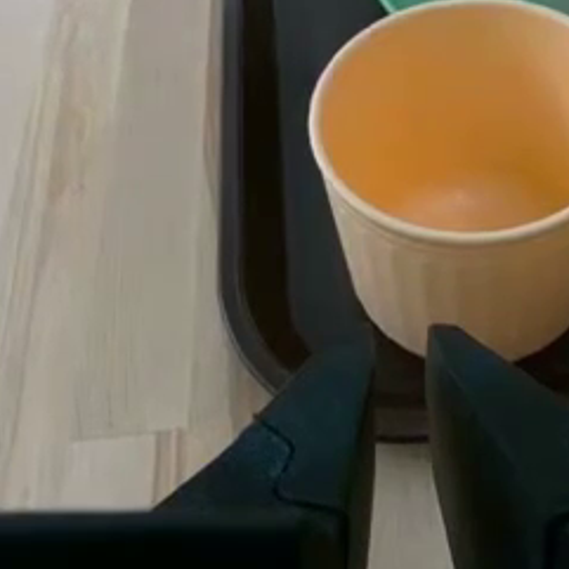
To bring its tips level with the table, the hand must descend 0.14m.
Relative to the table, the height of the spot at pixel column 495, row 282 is 0.06m.
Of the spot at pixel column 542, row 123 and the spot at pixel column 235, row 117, the spot at pixel column 542, row 123 is higher.
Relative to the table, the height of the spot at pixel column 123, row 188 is 0.00m.
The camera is 0.24m above the table.
